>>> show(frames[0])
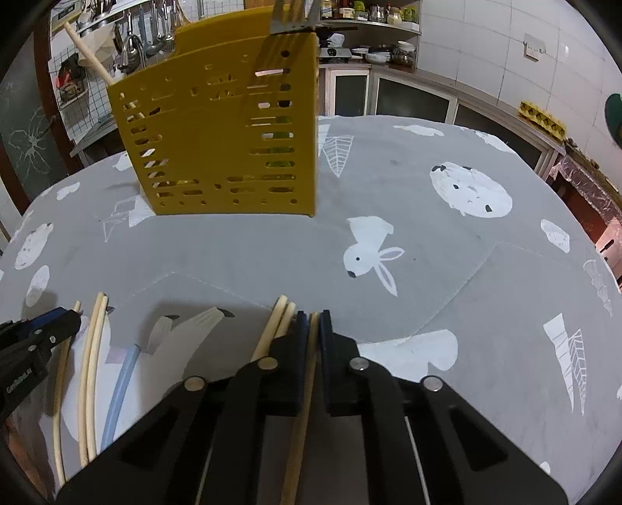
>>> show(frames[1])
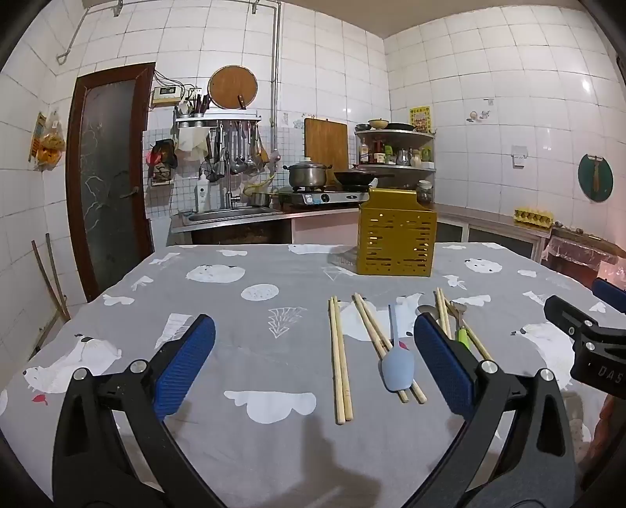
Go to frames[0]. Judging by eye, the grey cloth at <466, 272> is 14.3 cm from the camera.
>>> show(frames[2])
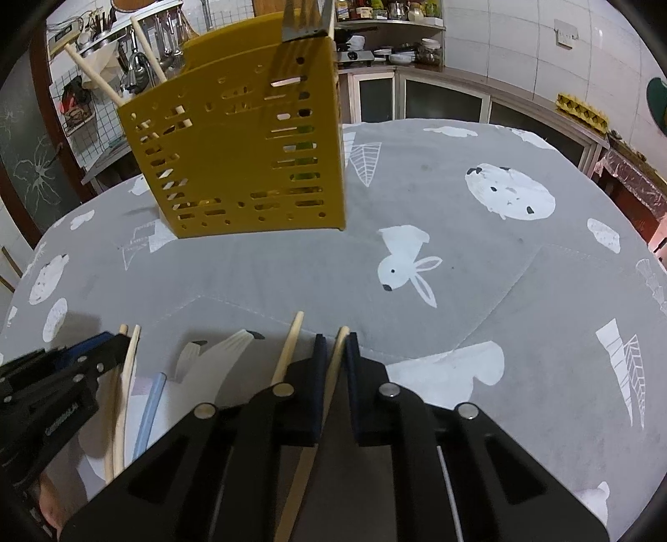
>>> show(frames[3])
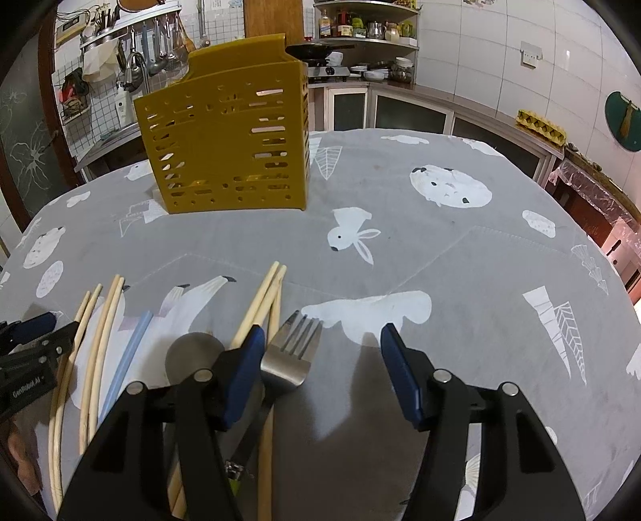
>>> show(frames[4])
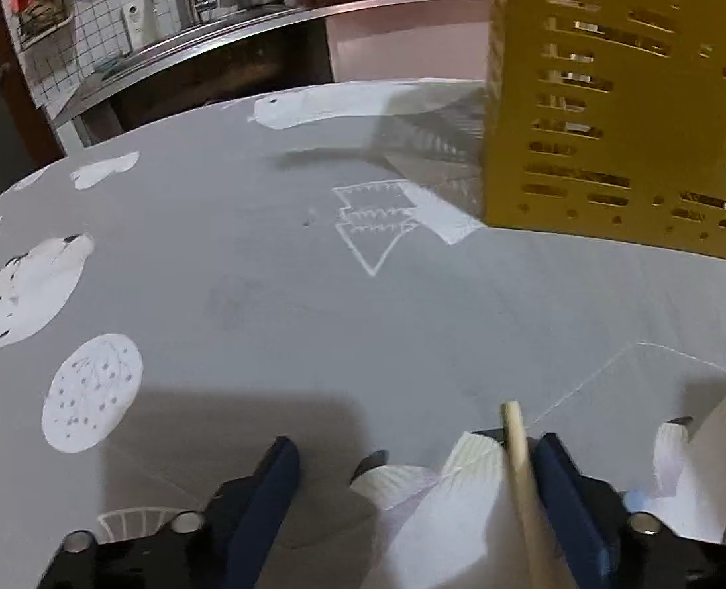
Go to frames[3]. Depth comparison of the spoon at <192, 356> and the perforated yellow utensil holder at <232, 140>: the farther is the perforated yellow utensil holder.
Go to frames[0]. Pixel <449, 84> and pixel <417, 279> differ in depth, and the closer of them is pixel <417, 279>.
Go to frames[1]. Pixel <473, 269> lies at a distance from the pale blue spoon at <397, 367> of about 38.6 cm.
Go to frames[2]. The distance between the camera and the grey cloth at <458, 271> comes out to 14.7 cm.
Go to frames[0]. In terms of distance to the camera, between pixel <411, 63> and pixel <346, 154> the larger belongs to pixel <411, 63>.
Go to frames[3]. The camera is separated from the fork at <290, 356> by 12.1 cm.
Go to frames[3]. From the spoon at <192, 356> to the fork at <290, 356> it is 5.9 cm.
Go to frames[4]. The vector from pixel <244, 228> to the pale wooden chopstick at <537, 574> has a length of 18.6 cm.
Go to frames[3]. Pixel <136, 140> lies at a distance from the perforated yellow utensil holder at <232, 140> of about 95.0 cm.
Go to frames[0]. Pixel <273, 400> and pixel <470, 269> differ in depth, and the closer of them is pixel <273, 400>.
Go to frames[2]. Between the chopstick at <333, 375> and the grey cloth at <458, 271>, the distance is 9.8 cm.
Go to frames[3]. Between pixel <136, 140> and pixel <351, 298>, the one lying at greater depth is pixel <136, 140>.
